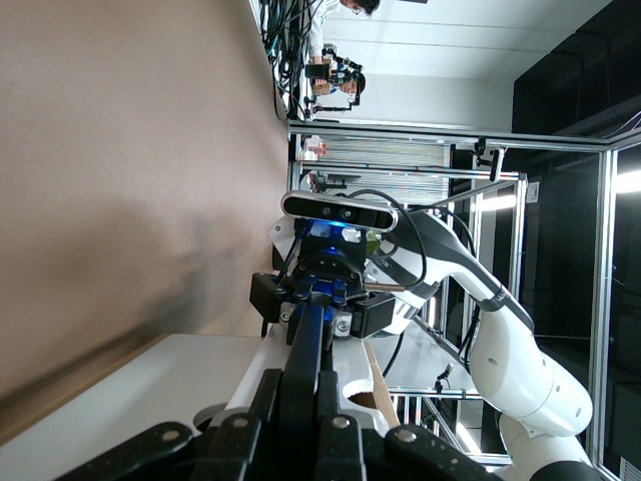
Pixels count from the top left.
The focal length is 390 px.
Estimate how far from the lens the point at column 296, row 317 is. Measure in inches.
9 inches
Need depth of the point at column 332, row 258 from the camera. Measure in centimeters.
32 centimeters
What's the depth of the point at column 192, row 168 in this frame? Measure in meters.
0.47 meters
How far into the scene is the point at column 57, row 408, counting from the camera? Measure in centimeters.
23 centimeters
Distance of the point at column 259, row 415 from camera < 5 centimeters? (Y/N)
N
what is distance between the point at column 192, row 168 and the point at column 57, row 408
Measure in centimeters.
30 centimeters
